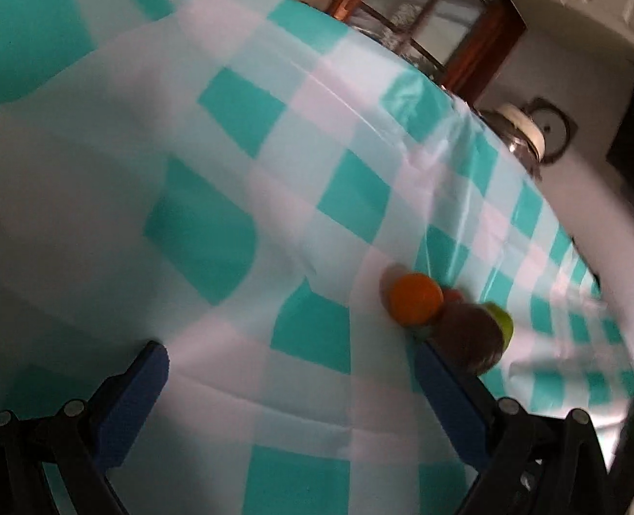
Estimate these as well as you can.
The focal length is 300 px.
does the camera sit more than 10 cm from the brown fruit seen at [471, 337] Yep
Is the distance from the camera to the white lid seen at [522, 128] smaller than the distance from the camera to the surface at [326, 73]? Nope
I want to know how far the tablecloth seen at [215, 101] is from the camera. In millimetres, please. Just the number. 162
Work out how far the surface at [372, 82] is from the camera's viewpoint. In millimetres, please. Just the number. 212
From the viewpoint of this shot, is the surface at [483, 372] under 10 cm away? Nope
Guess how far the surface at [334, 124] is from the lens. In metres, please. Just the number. 0.217
